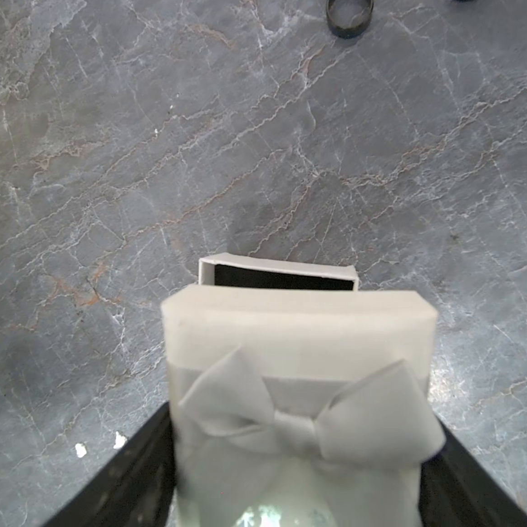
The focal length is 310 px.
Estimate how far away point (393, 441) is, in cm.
7.3
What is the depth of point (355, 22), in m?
0.15
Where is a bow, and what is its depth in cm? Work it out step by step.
Location: (374, 433)
Edge pixels: (209, 438), (444, 438)
Span in the image = 444 - 209 = 235 px
Actual span ~ 5.9 cm
Distance = focal length * actual span / span in the image = 310 * 5.9 / 235 = 7.8 cm
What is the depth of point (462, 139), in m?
0.15
